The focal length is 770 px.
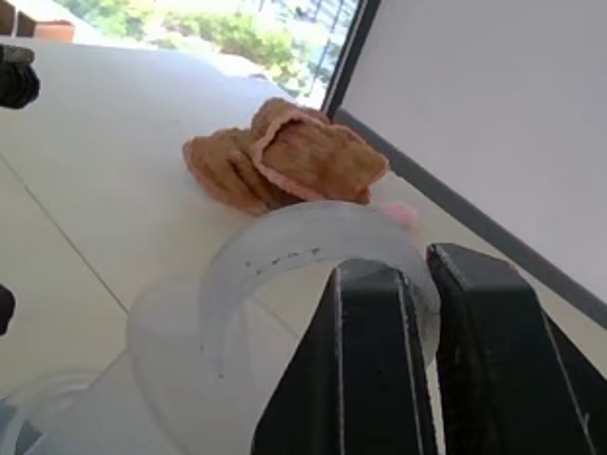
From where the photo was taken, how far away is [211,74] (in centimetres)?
83.7

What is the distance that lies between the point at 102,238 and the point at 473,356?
1.501ft

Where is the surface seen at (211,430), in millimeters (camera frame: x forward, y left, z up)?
(102, 12, -27)

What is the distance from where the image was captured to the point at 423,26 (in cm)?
89.8

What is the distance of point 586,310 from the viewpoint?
77.1 cm

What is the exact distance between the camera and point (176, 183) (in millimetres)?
619

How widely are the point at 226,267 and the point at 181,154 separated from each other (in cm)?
57.7

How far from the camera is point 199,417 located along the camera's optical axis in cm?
10.3

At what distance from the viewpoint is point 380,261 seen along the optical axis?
0.313 feet

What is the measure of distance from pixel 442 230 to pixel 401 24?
28.4 centimetres

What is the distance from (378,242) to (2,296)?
107mm

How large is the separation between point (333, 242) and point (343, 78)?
92.1cm

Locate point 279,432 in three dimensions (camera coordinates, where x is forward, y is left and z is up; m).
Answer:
(0.066, 0.002, -0.018)

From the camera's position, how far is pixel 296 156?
659 millimetres

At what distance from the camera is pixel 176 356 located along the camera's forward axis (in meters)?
0.11

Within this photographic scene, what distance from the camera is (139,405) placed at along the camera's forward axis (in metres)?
0.12

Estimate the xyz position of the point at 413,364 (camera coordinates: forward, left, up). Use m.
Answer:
(0.068, -0.010, -0.012)

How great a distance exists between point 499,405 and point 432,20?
87.3 cm
